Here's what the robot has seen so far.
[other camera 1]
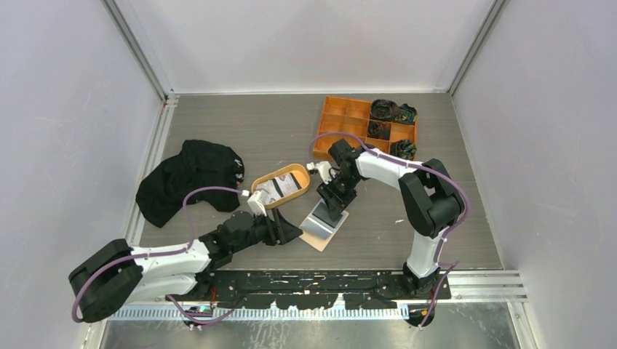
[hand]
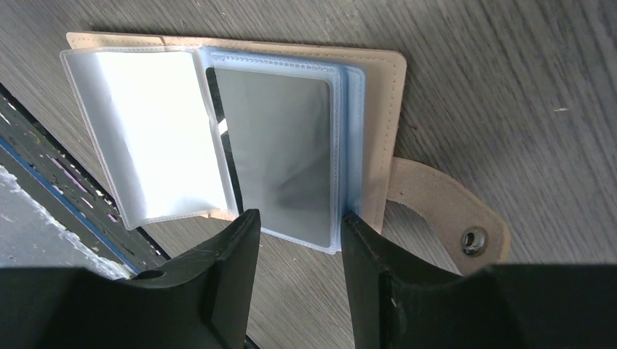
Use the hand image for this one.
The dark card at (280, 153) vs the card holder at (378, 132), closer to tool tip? The dark card.
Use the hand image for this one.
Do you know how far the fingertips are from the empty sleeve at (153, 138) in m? 0.081 m.
